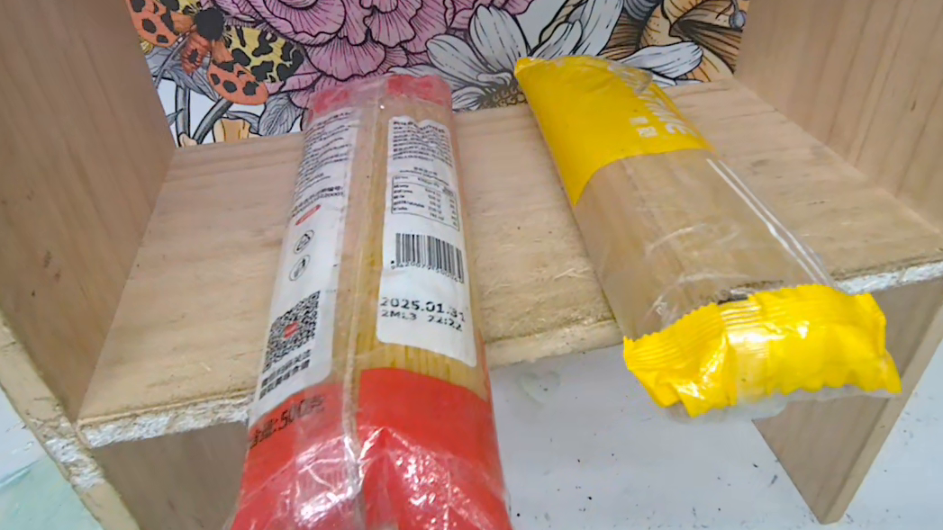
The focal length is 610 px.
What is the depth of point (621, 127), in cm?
30.3
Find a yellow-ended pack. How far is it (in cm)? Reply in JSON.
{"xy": [739, 327], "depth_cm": 19.1}
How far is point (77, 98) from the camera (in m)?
0.249
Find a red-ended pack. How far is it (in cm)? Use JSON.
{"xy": [373, 495], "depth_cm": 16.0}
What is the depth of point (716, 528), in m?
0.406
